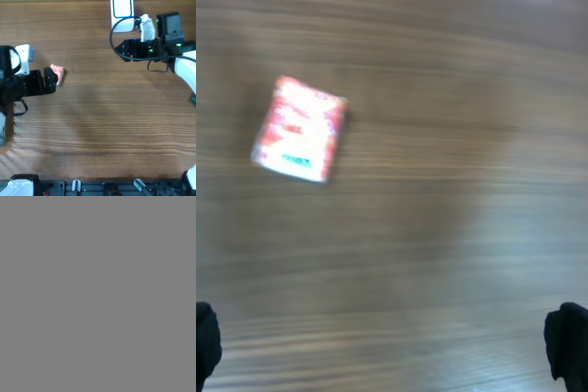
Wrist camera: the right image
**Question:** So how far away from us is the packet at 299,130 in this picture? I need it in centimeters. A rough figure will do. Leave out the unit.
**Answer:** 28

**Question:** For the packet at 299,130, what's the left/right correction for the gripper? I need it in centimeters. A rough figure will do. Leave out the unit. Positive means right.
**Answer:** -7

